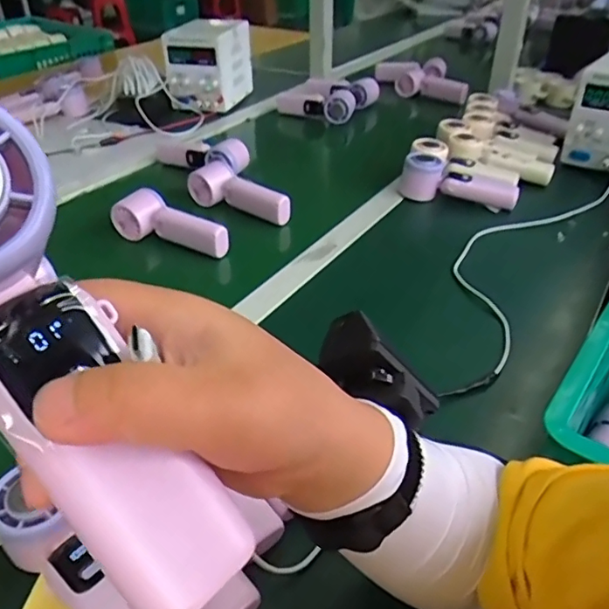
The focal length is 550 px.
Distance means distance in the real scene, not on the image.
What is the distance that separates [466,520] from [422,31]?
265.3 cm

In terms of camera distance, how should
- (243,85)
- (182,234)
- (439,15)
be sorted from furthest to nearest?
(439,15)
(243,85)
(182,234)

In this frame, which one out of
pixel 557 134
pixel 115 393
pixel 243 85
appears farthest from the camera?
pixel 243 85

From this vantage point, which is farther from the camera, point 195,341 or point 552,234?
point 552,234

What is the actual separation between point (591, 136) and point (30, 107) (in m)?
1.030

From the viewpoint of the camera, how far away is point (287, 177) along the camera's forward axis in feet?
4.565

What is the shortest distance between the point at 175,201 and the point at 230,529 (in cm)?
82.7

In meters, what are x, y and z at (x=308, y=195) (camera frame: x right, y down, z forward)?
(0.010, -0.276, 1.396)

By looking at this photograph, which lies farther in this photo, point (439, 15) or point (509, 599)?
point (439, 15)

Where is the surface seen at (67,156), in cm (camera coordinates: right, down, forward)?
(-42.6, -26.6, 98.6)

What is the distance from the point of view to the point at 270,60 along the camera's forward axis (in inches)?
60.45

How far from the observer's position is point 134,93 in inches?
44.20

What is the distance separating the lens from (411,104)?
1358 mm

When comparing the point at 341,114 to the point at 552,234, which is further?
the point at 341,114

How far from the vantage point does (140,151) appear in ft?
3.268

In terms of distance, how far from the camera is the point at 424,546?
27.3 centimetres

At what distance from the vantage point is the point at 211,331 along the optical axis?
178mm

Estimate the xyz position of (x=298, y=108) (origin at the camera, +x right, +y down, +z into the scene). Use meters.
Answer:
(-0.014, -0.428, 1.213)

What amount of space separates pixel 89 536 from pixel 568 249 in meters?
0.737

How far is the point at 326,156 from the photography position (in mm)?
1267

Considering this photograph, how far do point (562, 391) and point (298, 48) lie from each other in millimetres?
1273

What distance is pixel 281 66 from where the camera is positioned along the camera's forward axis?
4.951ft

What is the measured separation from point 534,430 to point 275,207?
45.2 cm
